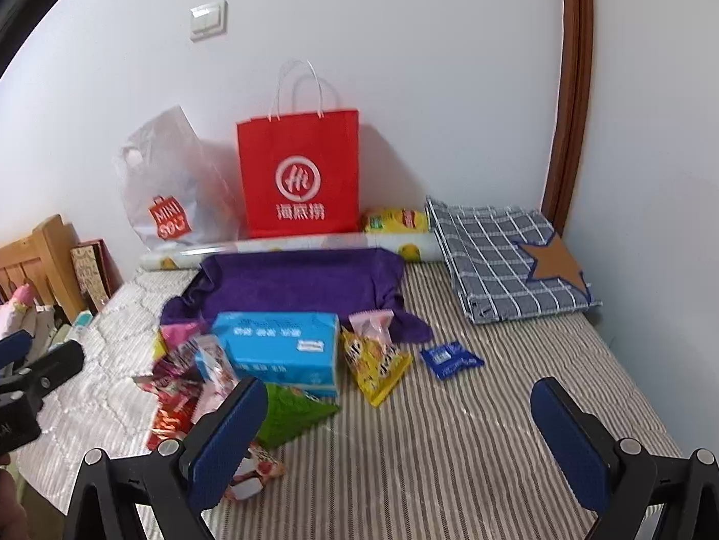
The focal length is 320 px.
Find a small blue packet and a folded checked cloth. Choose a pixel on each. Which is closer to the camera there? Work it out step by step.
Small blue packet: pixel (450, 359), depth ≈ 36.9 cm
Folded checked cloth: pixel (508, 256), depth ≈ 55.3 cm
Depths: 36.9 < 55.3
Answer: small blue packet
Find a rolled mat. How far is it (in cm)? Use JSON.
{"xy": [303, 244], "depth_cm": 55.3}
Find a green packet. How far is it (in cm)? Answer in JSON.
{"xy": [293, 413], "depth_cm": 26.3}
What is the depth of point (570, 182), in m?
0.636
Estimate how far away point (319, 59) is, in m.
0.490
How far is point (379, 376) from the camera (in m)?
0.328
